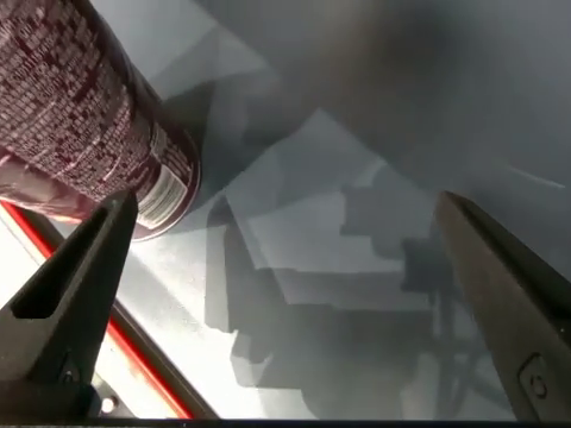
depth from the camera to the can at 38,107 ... 3.4 inches
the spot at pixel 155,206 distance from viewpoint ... 6.7 inches
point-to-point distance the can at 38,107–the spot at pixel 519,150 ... 8.4 inches
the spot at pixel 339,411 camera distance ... 7.1 inches
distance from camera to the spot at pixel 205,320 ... 7.6 inches
